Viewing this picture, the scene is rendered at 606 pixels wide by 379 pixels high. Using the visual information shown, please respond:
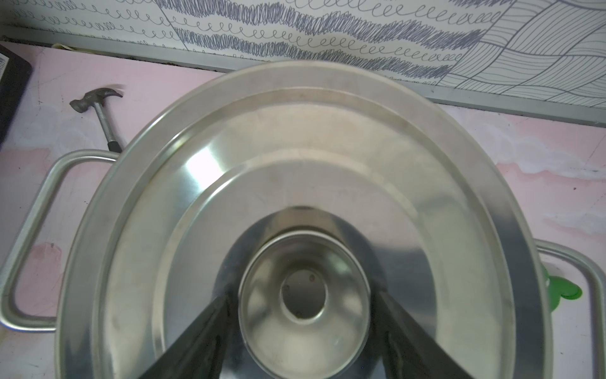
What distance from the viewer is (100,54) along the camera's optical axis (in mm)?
341

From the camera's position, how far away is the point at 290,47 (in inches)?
12.34

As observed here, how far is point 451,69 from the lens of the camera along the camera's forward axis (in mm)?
303

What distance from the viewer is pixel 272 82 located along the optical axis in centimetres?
14.2

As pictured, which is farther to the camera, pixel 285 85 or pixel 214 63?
pixel 214 63

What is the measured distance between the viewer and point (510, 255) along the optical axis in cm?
12.3

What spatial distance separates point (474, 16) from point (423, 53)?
0.198 ft

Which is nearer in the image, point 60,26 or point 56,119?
point 56,119

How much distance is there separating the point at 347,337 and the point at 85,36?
0.567m

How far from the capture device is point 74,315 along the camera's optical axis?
11.6cm

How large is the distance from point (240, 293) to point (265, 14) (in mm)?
305

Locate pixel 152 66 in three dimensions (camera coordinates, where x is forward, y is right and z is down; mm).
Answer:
(338, -236, -177)

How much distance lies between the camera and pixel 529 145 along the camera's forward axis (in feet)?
0.993

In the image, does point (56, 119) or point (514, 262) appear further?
point (56, 119)

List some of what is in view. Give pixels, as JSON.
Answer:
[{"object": "round steel knob", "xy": [305, 262]}]

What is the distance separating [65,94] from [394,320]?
19.89 inches

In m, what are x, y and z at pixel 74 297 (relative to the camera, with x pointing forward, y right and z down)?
(0.118, -0.125, 0.058)

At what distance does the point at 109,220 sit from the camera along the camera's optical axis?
13.0 centimetres
